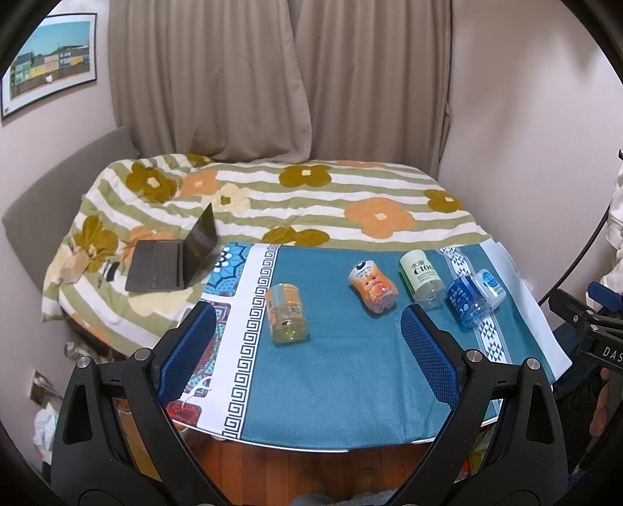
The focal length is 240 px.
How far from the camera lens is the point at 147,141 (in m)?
1.258

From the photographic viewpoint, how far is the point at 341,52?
3.453 feet

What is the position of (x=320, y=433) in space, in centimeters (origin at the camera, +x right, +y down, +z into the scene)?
(1.4, 25.8, 24.2)

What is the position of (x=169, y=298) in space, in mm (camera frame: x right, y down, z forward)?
(-429, 183, 634)

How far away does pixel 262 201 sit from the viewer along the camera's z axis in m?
1.045

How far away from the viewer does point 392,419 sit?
250 millimetres

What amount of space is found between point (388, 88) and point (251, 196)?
3.437ft

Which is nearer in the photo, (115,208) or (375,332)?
(375,332)

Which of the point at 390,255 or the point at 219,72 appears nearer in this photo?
the point at 390,255

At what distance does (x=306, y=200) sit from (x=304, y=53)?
0.846 meters

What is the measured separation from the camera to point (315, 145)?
4.765ft

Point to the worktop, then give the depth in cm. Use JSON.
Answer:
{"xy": [351, 389], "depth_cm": 29.4}

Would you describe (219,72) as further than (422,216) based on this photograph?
Yes

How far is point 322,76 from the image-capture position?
1179 millimetres

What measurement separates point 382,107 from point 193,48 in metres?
1.221

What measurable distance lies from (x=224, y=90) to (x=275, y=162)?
1.828 feet

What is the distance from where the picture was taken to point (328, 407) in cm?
27.3

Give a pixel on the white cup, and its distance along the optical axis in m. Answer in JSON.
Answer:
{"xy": [489, 283], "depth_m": 0.364}

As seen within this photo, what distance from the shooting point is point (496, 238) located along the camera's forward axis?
916 millimetres
